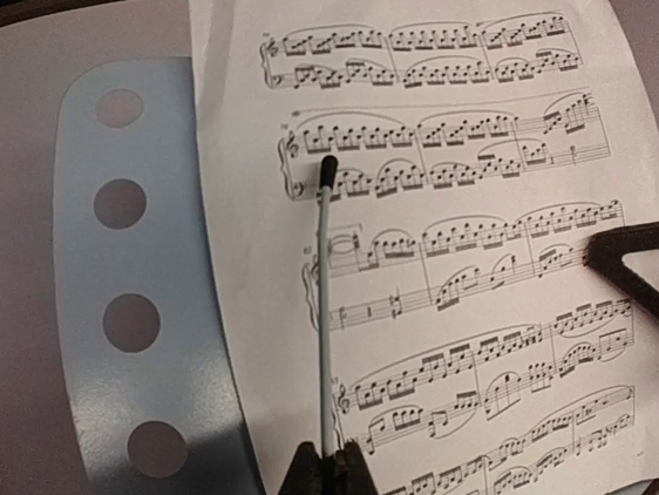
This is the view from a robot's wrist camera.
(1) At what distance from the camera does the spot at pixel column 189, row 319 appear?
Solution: 12.3 cm
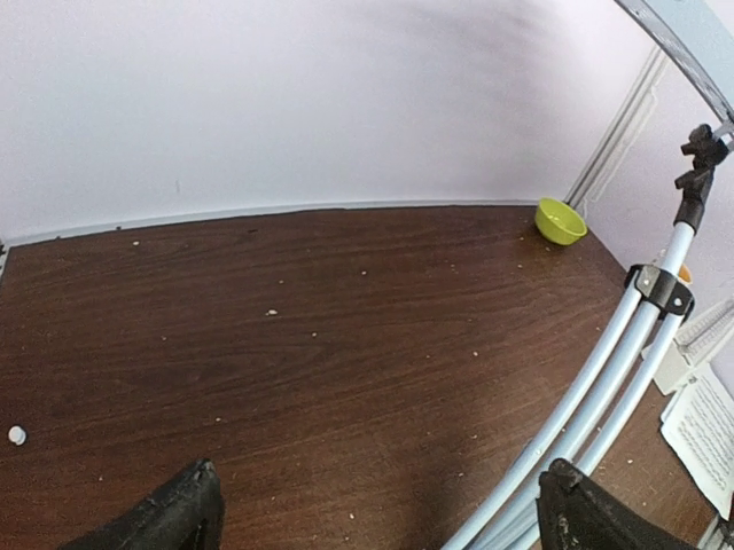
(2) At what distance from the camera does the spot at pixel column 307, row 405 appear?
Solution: 36.9 cm
